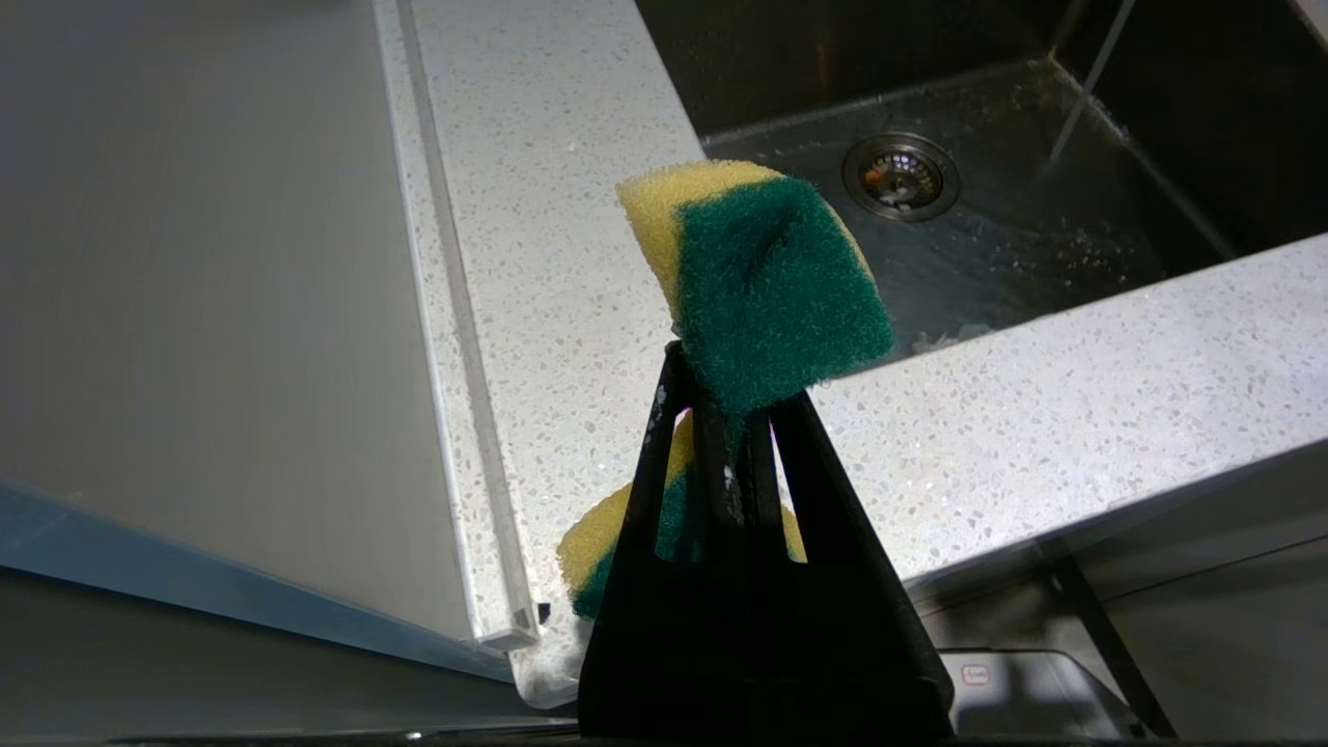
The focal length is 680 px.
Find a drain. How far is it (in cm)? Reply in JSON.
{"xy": [901, 177], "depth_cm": 67.8}
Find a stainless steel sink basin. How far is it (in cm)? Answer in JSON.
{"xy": [901, 100], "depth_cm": 71.6}
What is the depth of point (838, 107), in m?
0.711
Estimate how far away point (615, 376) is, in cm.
34.0
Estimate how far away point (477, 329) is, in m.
0.356
